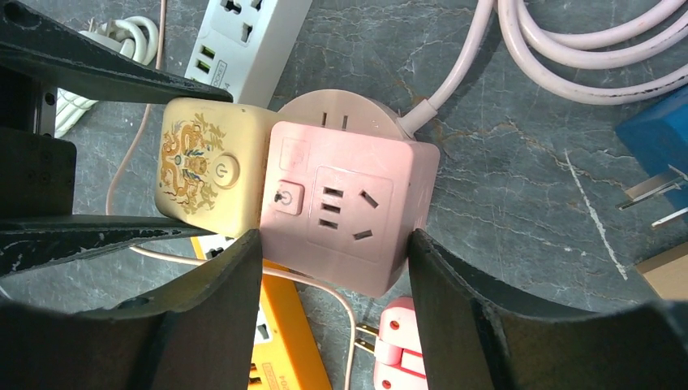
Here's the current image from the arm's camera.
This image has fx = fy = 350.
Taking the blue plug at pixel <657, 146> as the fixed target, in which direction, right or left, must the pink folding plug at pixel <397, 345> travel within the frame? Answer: right
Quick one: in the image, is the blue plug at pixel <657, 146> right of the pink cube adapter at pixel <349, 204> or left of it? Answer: right
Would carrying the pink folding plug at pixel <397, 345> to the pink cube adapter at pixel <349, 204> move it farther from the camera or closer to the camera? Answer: closer
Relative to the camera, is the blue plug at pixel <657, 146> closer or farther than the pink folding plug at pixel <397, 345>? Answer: closer
